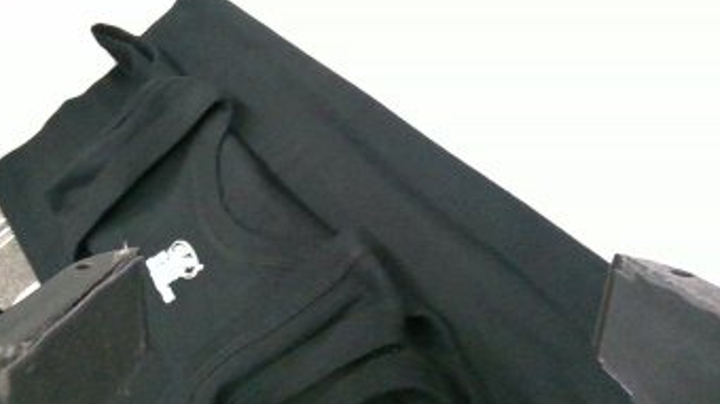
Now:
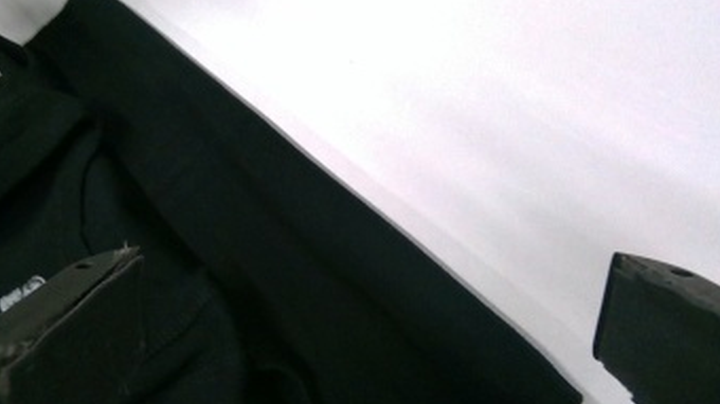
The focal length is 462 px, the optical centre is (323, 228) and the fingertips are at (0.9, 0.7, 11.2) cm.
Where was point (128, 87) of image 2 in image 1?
[245, 76]
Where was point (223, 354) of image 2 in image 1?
[378, 300]
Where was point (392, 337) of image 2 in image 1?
[523, 290]
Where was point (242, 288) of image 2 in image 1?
[379, 249]
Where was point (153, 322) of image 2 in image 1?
[308, 274]
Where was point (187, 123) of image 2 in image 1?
[306, 107]
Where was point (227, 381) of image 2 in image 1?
[385, 323]
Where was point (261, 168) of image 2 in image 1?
[383, 145]
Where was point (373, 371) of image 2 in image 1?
[508, 319]
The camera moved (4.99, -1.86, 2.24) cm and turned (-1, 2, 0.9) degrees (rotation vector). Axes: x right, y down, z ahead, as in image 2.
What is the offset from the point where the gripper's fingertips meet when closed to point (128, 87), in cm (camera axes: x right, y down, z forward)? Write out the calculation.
In image 1: (245, 76)
Lens distortion: small
With the camera's turn undone = (245, 76) rotated by (1, -2, -0.9) degrees = (225, 67)
Parallax in x = 225 - 128 = 97 px
Pixels from centre = 225 - 323 = -98 px
Depth = (focal length * move right - pixels from centre * move ahead) / parallax = (462 * 4.99 - (-98) * 2.24) / 97 = (2305.38 - (-219.52)) / 97 = 2524.9 / 97 = 26.0 cm
Right of the camera = (x - centre x) * depth / focal length = (128 - 323) * 26.0 / 462 = -11.0 cm
Down from the camera = (y - centre y) * depth / focal length = (87 - 228) * 26.0 / 462 = -7.9 cm
Offset = (right, down, depth) - fingertips = (-11.0, -7.9, 26.0) - (0.9, 0.7, 11.2) = (-11.9, -8.6, 14.8) cm
If I closed now, would that point be between the fingertips? no
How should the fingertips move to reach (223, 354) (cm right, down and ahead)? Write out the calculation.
In image 1: (378, 300)
Lens distortion: small
With the camera's turn undone = (378, 300) rotated by (1, -2, -0.9) degrees = (363, 291)
Parallax in x = 363 - 223 = 140 px
Pixels from centre = 363 - 323 = 40 px
Depth = (focal length * move right - pixels from centre * move ahead) / parallax = (462 * 4.99 - 40 * 2.24) / 140 = (2305.38 - 89.6) / 140 = 2215.78 / 140 = 15.8 cm
Right of the camera = (x - centre x) * depth / focal length = (223 - 323) * 15.8 / 462 = -3.4 cm
Down from the camera = (y - centre y) * depth / focal length = (354 - 228) * 15.8 / 462 = 4.3 cm
Offset = (right, down, depth) - fingertips = (-3.4, 4.3, 15.8) - (0.9, 0.7, 11.2) = (-4.3, 3.6, 4.6) cm
If I closed now, would that point be between the fingertips? no
